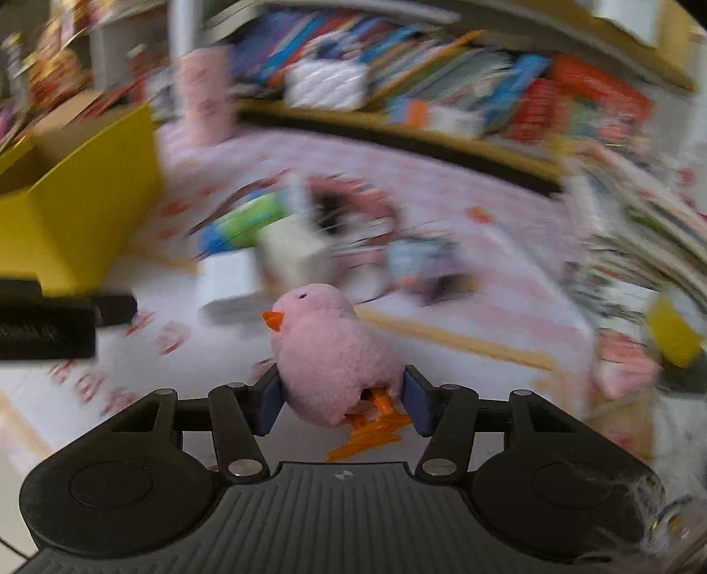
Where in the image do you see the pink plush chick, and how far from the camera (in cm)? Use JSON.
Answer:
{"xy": [329, 358], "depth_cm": 12.0}

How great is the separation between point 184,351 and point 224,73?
1.472ft

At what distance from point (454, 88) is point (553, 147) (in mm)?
238

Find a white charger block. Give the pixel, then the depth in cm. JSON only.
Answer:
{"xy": [230, 283], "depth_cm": 22.8}

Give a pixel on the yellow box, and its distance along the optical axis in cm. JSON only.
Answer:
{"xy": [84, 199], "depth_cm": 21.2}

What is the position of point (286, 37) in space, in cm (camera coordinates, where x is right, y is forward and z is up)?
(-10.9, 48.8, 49.4)

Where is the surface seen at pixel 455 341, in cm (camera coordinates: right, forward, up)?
(8.7, 24.1, -3.7)

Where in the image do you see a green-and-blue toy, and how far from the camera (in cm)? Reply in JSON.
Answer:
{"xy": [243, 223], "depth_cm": 26.1}

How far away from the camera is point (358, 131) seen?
52.0 cm

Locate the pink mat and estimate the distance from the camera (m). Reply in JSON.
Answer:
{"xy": [442, 194], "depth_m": 0.410}

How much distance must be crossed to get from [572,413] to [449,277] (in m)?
0.151

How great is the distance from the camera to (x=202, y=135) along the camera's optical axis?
46.8 centimetres

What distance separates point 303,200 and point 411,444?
21.5cm

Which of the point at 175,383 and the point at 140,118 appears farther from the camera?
the point at 140,118

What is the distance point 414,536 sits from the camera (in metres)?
0.040

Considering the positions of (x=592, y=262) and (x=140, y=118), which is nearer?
(x=140, y=118)

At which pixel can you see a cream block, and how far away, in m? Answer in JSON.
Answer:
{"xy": [292, 254], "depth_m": 0.239}

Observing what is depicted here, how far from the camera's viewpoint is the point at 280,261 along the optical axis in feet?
0.843

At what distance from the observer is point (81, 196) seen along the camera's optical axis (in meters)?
0.206

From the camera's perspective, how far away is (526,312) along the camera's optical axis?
10.61 inches

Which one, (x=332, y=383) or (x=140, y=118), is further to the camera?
(x=140, y=118)

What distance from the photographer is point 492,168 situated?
48.6cm

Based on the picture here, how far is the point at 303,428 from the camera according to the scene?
0.187m
